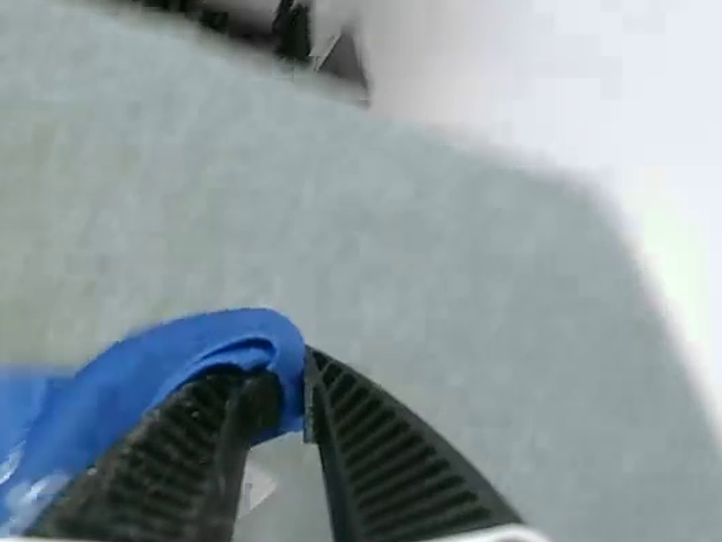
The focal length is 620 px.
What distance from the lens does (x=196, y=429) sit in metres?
0.102

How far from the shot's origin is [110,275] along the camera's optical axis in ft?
0.929

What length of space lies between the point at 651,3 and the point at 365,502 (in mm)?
741

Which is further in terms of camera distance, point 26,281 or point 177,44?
point 177,44

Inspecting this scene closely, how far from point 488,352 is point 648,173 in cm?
35.0

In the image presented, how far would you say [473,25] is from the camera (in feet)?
3.132

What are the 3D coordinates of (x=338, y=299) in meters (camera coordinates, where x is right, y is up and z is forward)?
(-0.012, -0.015, 0.331)

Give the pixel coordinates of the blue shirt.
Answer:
(162,364)

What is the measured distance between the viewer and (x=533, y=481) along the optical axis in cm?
31.9

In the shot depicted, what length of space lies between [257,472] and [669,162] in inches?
19.64

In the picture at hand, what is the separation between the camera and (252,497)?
0.257 meters

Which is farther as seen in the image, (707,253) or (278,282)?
(707,253)

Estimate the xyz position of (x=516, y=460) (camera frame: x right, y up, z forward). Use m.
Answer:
(0.079, -0.096, 0.322)

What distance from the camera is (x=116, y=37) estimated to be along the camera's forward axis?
0.366 metres

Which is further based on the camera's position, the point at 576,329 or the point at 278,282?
the point at 576,329

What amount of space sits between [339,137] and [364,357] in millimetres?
154

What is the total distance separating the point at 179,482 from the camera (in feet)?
0.298

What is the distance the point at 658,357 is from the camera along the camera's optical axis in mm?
405
